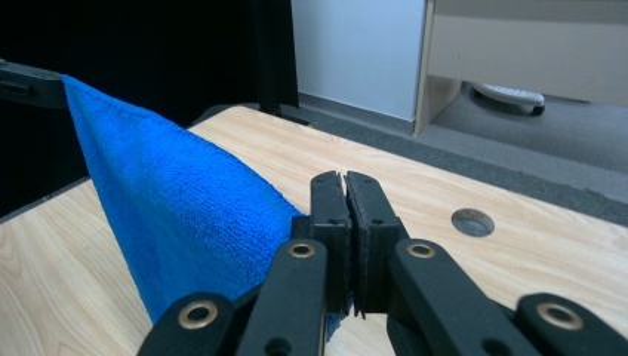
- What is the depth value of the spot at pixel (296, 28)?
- roughly 70 inches
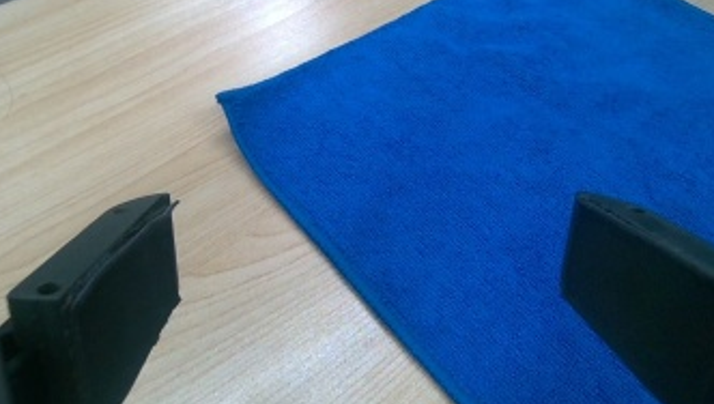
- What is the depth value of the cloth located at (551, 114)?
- roughly 10 inches
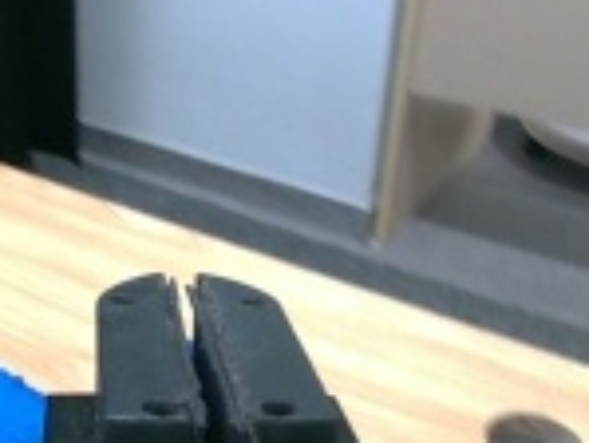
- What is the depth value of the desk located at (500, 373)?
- roughly 21 inches
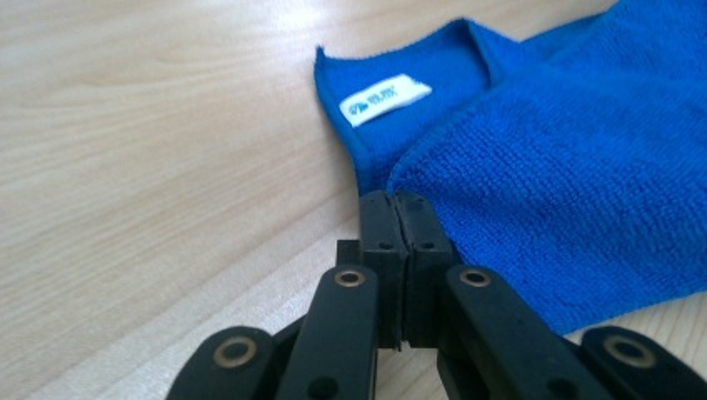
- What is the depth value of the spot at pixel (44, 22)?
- roughly 6 inches
